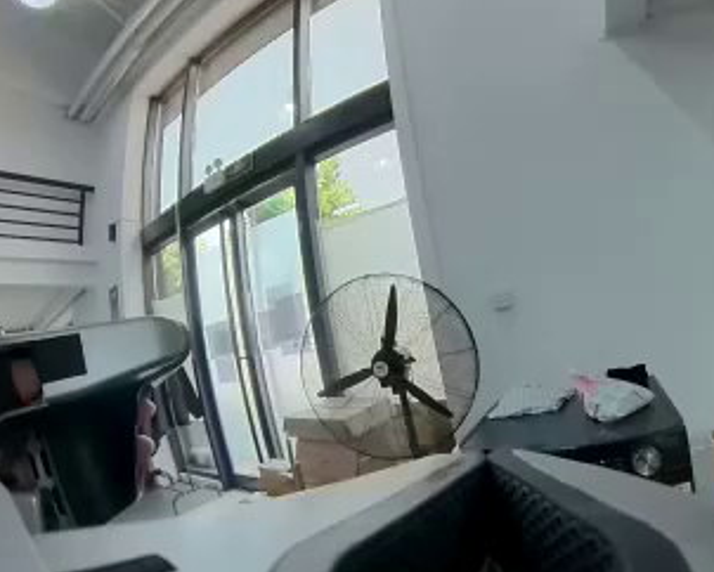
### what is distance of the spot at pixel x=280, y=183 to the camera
10.7 ft.

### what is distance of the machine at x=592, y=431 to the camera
2.6 ft.

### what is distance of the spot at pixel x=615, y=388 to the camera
2.7 ft.

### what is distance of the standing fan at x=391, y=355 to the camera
5.5 ft.

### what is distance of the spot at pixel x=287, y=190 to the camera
10.5 ft.

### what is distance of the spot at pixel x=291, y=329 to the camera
10.3 ft.

